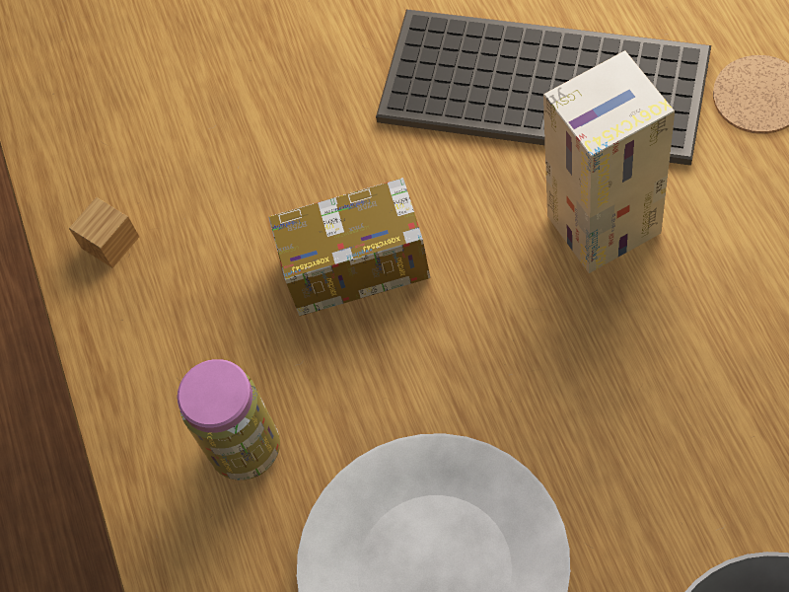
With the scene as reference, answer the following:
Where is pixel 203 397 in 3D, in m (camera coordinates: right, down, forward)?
(-0.151, 0.080, 1.119)

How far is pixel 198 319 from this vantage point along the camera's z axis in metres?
1.29

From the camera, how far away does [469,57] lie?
53.90 inches

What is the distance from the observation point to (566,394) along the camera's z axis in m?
1.22

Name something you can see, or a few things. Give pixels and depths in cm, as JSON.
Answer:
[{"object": "block", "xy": [104, 232], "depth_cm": 129.9}, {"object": "coaster", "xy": [753, 94], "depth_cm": 132.9}]

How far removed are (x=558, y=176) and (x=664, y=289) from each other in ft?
0.48

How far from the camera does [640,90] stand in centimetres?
111.7

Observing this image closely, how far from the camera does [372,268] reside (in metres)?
1.24

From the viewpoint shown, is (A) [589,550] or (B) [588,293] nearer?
(A) [589,550]

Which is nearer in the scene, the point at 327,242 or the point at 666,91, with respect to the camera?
the point at 327,242

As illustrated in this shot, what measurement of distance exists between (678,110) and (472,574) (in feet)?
1.56

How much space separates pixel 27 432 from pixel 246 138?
0.94 meters

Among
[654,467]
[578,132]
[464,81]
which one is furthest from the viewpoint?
[464,81]

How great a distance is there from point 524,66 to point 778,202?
273mm

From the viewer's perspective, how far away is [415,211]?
1318 millimetres

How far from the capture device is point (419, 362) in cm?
124.8

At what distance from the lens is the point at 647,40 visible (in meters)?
1.36

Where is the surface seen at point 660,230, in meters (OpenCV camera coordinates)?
(0.239, -0.059, 1.272)
